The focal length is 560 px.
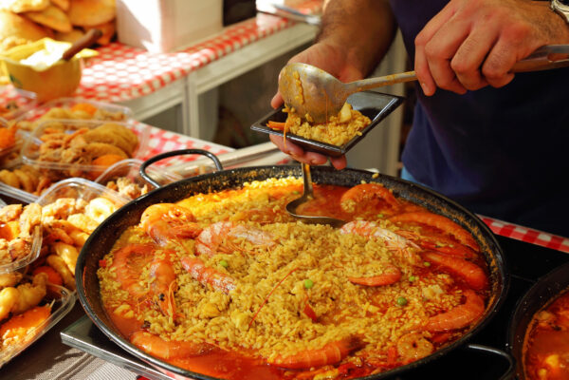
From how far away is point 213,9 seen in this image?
3963mm

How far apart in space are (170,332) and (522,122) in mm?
1589

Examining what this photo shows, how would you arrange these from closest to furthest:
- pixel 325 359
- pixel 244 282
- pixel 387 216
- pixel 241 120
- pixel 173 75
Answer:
pixel 325 359, pixel 244 282, pixel 387 216, pixel 173 75, pixel 241 120

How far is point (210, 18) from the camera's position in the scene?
3.98 meters

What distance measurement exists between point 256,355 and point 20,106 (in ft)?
7.68

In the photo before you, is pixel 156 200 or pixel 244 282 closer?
pixel 244 282

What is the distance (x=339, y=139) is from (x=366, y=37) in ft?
3.26

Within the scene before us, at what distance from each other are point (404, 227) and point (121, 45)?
2.89m

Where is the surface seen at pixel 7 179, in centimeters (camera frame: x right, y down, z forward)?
(-109, -4, 220)

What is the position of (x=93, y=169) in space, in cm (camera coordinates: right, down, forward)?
(-78, -8, 227)

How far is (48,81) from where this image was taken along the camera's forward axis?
9.78 ft

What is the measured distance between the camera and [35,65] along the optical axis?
2.95 metres

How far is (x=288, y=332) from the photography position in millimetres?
1311

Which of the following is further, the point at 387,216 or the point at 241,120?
the point at 241,120

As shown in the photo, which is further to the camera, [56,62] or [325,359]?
[56,62]

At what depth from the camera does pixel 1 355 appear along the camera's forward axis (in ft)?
4.66

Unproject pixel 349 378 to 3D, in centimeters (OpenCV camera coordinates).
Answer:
(14, 39, 117)

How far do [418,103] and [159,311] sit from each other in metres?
1.72

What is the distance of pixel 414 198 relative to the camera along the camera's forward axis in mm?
1885

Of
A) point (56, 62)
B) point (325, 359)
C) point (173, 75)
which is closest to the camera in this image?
point (325, 359)

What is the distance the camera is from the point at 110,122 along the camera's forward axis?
8.37 feet

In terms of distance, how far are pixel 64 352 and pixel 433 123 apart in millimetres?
1702

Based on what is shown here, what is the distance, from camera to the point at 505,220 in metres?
2.41
